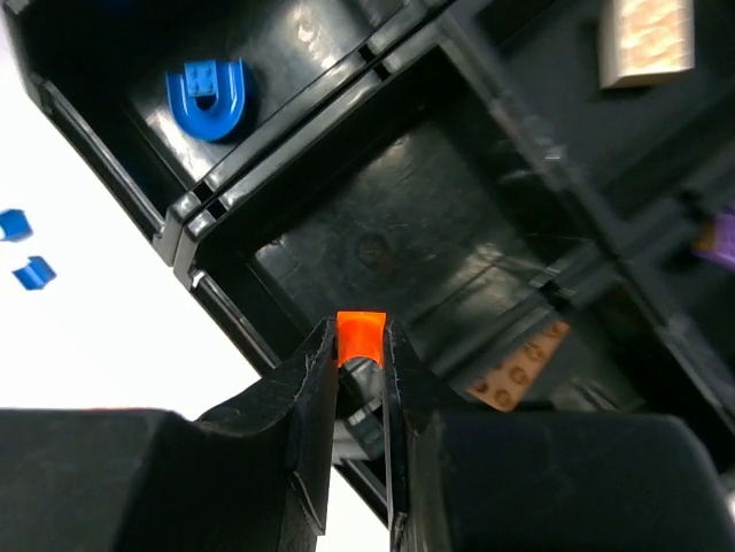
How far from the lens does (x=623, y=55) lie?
223 millimetres

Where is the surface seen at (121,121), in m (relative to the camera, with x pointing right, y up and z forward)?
(-0.145, 0.087, 0.255)

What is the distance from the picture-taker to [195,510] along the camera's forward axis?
4.0 centimetres

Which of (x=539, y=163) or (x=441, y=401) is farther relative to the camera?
(x=539, y=163)

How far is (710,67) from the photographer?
9.58 inches

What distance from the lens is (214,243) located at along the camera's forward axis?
0.694 feet

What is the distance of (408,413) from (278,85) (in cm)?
23.4

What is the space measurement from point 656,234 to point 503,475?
0.592ft

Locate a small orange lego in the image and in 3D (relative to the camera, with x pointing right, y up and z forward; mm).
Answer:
[360, 332], at (-5, -19, 144)

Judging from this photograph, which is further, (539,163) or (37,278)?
(37,278)

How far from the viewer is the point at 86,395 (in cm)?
28.8

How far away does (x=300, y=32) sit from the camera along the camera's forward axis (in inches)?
10.01

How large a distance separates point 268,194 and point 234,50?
11.0cm

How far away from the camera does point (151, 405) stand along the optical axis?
287 millimetres

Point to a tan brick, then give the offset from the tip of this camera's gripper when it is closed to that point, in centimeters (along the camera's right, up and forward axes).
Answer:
[649,39], offset (14.1, 13.5, 7.3)

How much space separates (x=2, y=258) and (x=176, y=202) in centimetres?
17.5

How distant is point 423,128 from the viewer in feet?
0.84

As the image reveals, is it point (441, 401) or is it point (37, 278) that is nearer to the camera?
point (441, 401)

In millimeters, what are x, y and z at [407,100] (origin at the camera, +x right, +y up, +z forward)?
(15, 87, 226)
